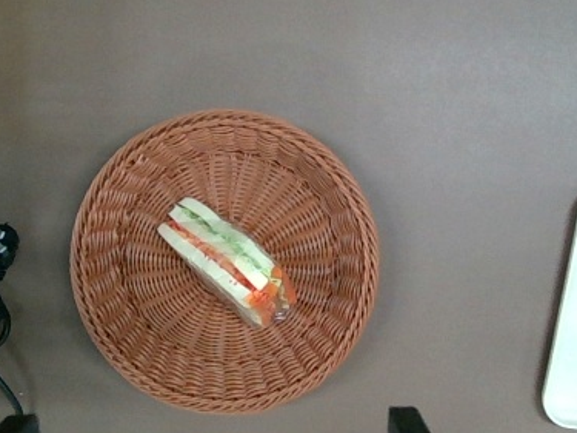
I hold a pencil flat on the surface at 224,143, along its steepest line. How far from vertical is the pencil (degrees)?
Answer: Approximately 42°.
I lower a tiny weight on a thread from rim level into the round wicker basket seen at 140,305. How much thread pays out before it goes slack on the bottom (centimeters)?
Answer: Approximately 4.4 cm.
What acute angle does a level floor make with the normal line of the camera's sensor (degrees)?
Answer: Approximately 83°.
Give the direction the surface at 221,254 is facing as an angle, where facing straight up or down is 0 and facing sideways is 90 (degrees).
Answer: Approximately 46°.
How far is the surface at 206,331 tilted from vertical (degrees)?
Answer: Approximately 87°.
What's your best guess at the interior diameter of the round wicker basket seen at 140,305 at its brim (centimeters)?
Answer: Approximately 27.4 cm.
